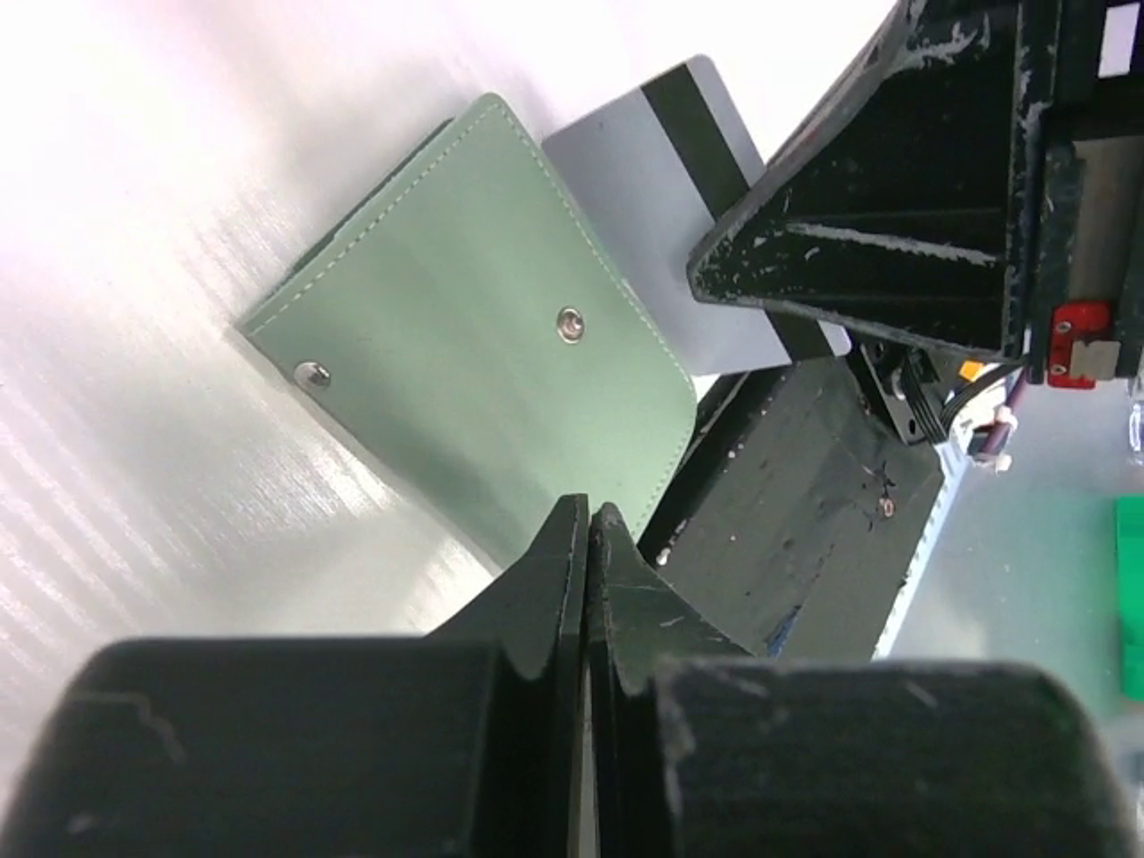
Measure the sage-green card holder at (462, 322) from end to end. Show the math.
Physical size ≈ 10.6 cm
Endpoints: (361, 205), (657, 501)
Apparent size = √((657 - 361)² + (501 - 205)²) = 419 px
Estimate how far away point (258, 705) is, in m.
0.03
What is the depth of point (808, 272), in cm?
16.4
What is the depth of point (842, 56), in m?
0.30
